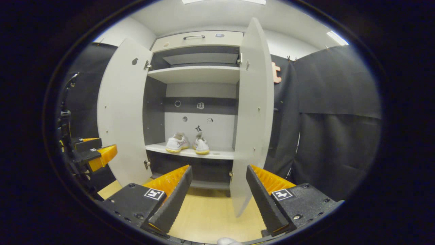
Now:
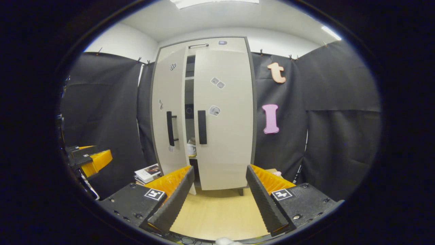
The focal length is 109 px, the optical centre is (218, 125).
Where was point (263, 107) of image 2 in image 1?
hidden
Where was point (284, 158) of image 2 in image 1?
[275, 160]
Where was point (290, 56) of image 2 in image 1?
[288, 57]
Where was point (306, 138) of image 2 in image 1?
[297, 140]
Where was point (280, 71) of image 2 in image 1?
[277, 71]
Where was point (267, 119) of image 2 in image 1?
hidden
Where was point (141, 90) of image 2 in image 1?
hidden
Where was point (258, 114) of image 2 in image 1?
hidden
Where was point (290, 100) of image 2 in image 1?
[285, 101]
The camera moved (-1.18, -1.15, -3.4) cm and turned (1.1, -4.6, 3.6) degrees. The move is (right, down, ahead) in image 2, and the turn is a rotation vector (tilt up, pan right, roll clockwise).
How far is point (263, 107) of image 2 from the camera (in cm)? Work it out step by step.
In image 1: hidden, so can't triangulate
Depth by eye ≈ 102.0 cm
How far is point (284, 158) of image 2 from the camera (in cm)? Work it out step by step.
In image 1: (275, 160)
Lens distortion: too large to triangulate
Depth by eye ≈ 103.5 cm
